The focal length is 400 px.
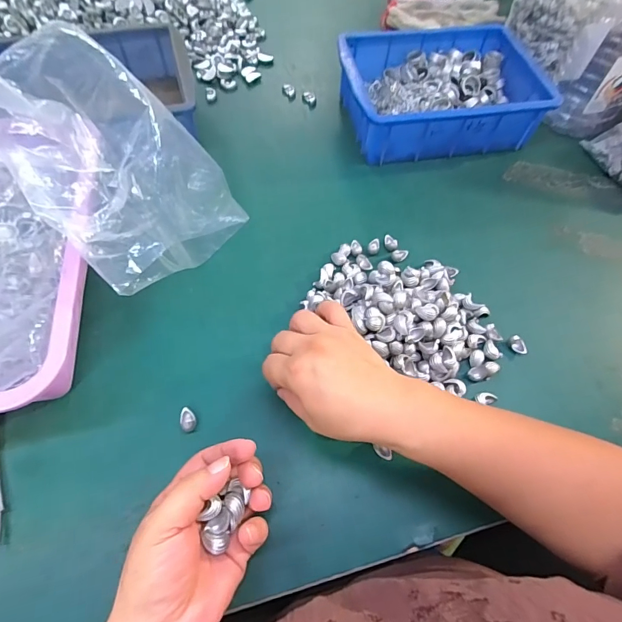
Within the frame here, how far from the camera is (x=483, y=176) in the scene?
501 millimetres

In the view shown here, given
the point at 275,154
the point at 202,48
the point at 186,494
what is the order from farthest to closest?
the point at 202,48 > the point at 275,154 > the point at 186,494

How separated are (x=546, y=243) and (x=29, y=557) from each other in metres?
0.561

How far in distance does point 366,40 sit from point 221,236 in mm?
331

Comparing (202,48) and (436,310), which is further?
(202,48)

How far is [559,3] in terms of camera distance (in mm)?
531

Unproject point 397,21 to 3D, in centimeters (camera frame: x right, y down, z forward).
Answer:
(13.9, -46.2, 63.2)

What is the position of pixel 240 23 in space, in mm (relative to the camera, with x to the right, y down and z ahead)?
(-110, -449, 618)

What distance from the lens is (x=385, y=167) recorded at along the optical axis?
19.67 inches

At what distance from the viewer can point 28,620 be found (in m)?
0.267

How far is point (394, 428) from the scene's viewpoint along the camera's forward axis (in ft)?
0.859

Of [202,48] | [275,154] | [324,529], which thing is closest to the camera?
[324,529]

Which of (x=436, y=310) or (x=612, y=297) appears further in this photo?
(x=612, y=297)

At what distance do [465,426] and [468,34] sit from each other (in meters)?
0.545

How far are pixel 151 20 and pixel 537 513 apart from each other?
73.6 cm

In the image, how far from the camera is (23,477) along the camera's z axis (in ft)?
1.003

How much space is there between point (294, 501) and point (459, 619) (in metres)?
0.144

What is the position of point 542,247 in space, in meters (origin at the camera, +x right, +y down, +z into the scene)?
(0.264, -0.072, 0.451)

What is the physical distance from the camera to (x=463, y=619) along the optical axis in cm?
19.6

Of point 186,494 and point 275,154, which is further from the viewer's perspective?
point 275,154

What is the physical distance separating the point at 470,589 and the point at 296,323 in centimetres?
20.3

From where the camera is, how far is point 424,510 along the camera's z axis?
12.39 inches

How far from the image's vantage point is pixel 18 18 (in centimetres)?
51.8
